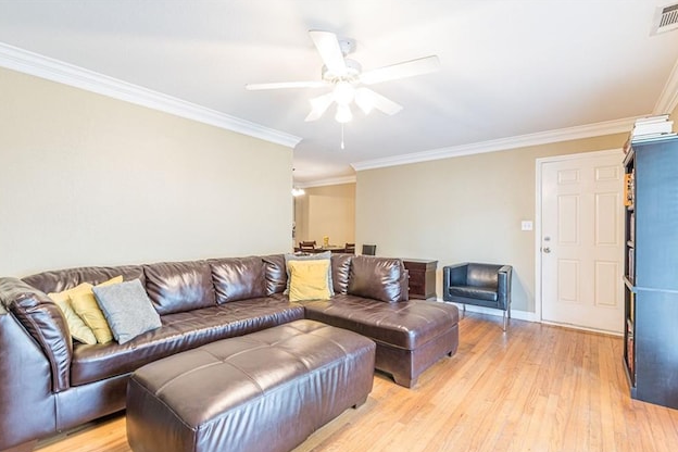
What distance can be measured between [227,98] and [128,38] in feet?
3.26

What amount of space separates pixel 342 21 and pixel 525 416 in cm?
271

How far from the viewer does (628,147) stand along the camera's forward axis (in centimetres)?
236

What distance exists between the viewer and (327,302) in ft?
10.1

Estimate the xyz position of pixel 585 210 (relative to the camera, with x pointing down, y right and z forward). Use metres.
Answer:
(-0.19, 2.97, 3.83)

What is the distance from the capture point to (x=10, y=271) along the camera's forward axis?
2.31 meters

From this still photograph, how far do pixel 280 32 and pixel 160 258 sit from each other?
2.36 meters

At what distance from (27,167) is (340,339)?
2.64 meters

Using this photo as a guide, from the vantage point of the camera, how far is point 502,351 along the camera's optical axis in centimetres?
312

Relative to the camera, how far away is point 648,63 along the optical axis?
2336 mm

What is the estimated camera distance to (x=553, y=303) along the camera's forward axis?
4.02 meters

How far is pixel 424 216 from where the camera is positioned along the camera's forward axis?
16.9 ft

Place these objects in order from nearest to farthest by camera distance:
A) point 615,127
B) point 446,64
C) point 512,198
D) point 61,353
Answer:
point 61,353, point 446,64, point 615,127, point 512,198

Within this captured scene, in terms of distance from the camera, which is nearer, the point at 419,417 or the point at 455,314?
the point at 419,417

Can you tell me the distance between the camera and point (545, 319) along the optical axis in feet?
13.3

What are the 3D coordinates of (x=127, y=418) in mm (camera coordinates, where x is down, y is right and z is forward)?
(971, -1063, 1592)

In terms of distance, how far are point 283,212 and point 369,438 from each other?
3.05m

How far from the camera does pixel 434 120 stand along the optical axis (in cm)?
357

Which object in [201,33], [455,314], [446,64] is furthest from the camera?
[455,314]

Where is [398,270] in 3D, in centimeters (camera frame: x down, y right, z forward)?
(45, 60, 322)

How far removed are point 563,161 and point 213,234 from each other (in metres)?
4.33

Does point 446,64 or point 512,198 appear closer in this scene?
point 446,64

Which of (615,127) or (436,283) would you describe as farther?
(436,283)
